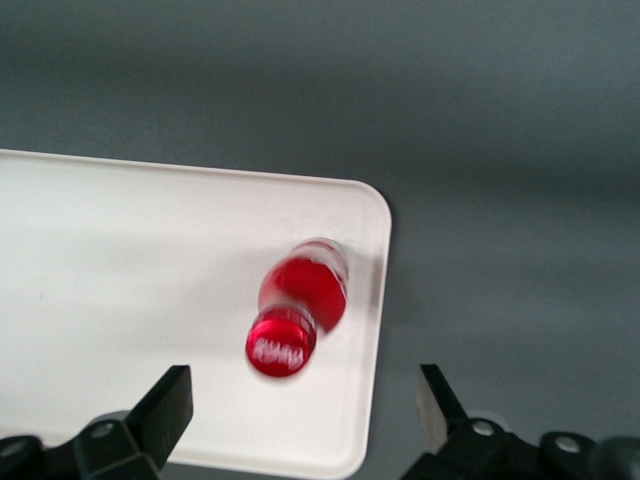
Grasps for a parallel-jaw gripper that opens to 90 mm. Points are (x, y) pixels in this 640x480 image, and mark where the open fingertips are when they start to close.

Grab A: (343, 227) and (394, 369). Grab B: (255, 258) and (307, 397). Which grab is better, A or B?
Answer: B

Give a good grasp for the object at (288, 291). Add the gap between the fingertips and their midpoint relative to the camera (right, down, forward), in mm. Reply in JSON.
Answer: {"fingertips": [[247, 291], [341, 328]], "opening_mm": 54, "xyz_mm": [-16, 37, 205]}

